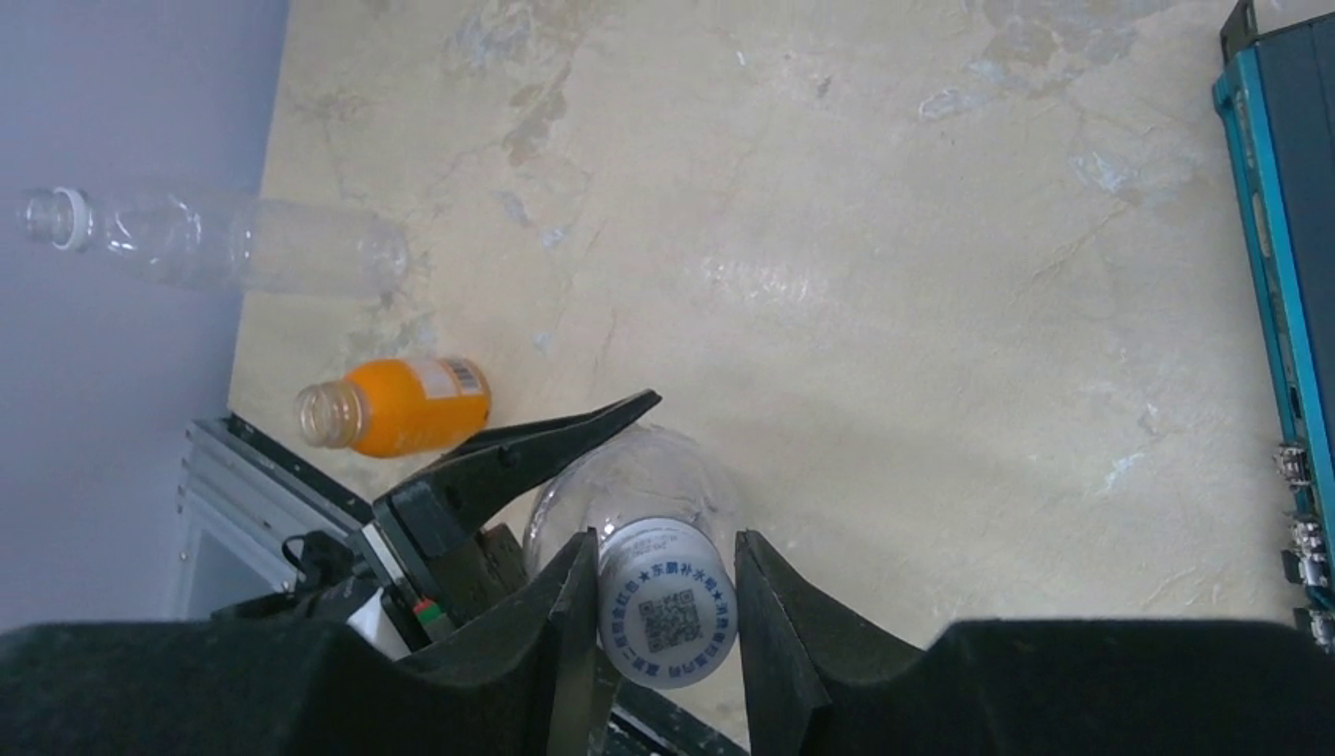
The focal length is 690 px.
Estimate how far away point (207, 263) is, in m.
0.398
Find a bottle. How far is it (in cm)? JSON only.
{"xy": [405, 405], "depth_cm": 41.8}
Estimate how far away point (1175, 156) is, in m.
0.291
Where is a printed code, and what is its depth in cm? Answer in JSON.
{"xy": [669, 615], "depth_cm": 12.9}
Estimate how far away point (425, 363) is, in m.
0.448
